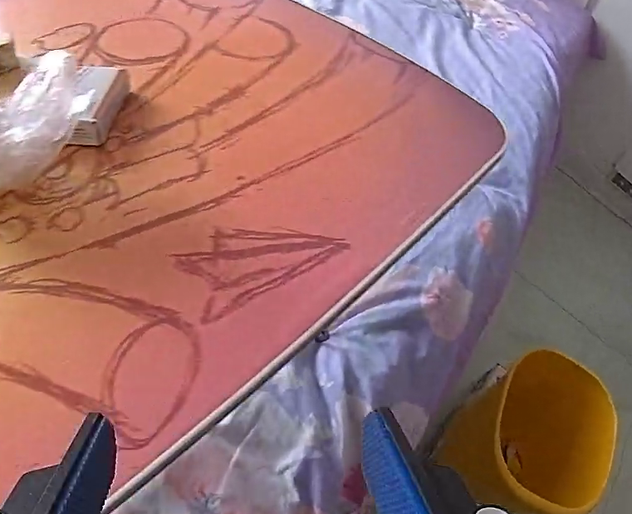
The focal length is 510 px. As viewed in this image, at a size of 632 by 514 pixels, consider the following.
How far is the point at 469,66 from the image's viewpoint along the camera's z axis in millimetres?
803

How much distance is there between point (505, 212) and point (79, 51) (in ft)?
1.752

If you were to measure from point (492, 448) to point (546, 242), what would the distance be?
2.950ft

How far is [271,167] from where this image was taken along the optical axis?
9.11 inches

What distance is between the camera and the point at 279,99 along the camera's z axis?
266mm

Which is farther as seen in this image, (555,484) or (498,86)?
(498,86)

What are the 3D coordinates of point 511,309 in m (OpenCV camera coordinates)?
(0.472, 0.117, 1.159)

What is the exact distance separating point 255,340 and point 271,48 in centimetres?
20.1

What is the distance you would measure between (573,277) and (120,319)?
134.3cm

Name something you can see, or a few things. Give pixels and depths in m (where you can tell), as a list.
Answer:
- low orange table [242,144]: 0.238 m
- clear plastic bag [10,129]
- yellow bin [545,435]: 0.750 m

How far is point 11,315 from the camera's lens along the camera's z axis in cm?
16.3

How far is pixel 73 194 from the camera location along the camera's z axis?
0.202 m

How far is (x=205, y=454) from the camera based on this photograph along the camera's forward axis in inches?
14.76

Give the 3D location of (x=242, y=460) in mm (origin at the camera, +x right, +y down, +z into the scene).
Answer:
(-55, 162, 382)

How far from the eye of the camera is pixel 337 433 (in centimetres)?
42.0

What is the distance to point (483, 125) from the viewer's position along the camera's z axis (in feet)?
0.947

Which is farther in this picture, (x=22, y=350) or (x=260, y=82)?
(x=260, y=82)

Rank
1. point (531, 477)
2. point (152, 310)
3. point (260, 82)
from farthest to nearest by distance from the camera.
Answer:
point (531, 477), point (260, 82), point (152, 310)
